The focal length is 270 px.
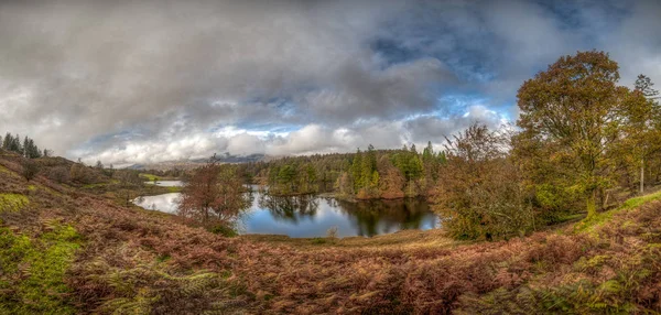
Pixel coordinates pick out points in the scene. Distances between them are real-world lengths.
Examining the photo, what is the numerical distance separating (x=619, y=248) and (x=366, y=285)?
5.02 m

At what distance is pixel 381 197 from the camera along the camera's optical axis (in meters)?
72.1

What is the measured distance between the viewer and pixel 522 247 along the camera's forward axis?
8.28 meters

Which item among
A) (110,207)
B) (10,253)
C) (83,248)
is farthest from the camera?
(110,207)

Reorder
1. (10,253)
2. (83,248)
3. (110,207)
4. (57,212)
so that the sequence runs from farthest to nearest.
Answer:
(110,207)
(57,212)
(83,248)
(10,253)

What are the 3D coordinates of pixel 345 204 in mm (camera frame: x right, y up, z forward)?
(3575, -11254, 65875)

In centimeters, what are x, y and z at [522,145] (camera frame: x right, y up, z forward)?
(1107, 67, 1578)

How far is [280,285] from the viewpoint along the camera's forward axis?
5.11m

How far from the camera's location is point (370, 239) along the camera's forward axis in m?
27.0

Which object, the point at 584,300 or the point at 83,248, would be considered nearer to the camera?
the point at 584,300

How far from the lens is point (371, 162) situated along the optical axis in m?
77.0

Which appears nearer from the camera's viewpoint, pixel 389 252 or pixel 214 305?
pixel 214 305

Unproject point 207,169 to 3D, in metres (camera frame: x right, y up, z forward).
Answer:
(-10.53, -0.99, 23.48)

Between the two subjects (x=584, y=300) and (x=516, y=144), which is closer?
(x=584, y=300)

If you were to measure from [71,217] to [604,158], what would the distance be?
71.4 feet

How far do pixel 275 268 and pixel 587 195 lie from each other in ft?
56.4

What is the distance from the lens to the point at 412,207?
56.1 m

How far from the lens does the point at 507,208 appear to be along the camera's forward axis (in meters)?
15.3

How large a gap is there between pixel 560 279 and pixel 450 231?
1554 cm

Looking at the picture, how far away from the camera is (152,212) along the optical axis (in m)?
37.3

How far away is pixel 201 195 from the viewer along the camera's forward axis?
871 inches

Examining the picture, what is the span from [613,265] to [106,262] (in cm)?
887

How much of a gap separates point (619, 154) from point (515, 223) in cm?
569
